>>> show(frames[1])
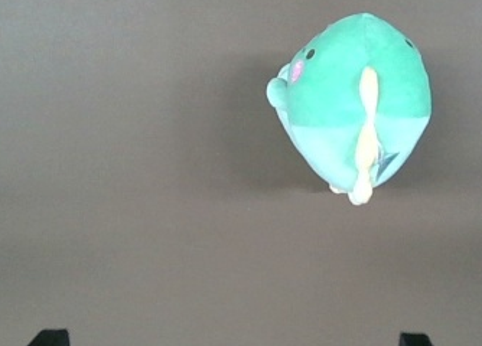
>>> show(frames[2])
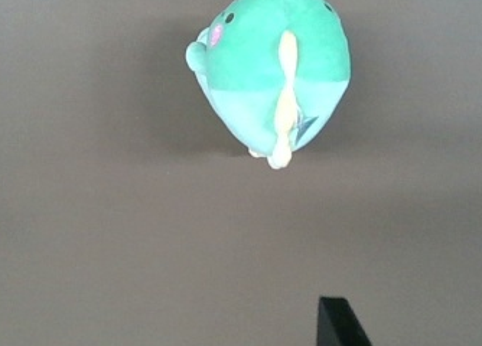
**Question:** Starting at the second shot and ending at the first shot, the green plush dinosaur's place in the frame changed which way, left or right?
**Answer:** Right.

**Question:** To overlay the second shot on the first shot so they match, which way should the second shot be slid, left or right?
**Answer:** Right.

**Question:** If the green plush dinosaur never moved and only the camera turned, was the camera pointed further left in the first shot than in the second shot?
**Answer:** Yes.

